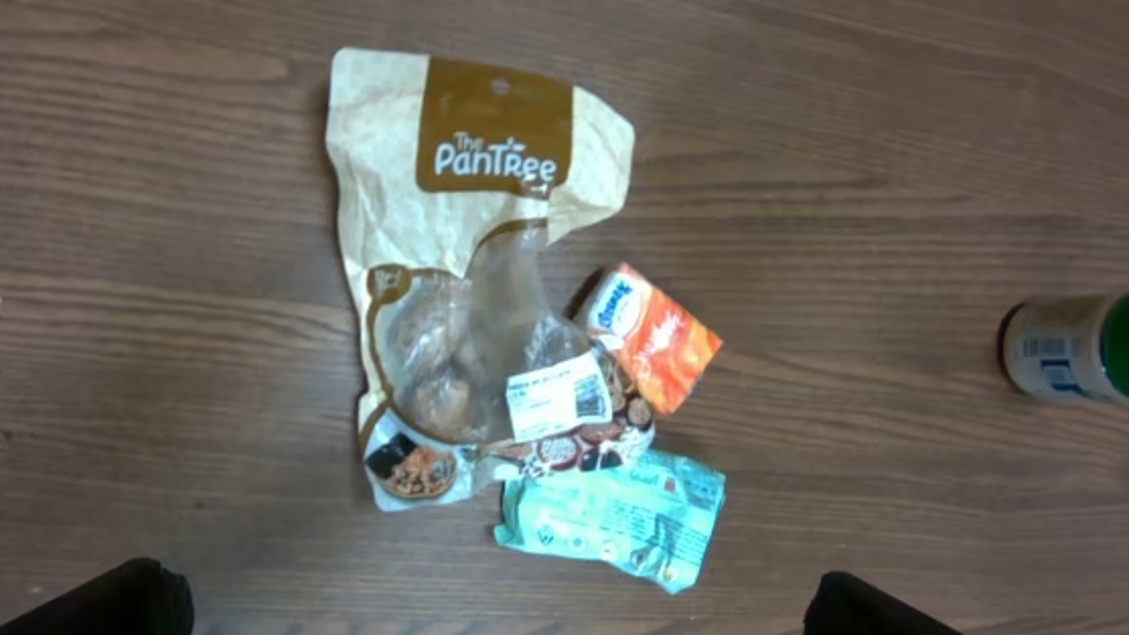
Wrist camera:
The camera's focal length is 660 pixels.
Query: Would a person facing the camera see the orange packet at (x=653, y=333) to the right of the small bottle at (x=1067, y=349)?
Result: Yes
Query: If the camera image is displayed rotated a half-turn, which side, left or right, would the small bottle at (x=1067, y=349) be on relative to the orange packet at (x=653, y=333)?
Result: Left
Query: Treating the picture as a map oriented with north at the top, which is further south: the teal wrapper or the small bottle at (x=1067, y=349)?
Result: The teal wrapper
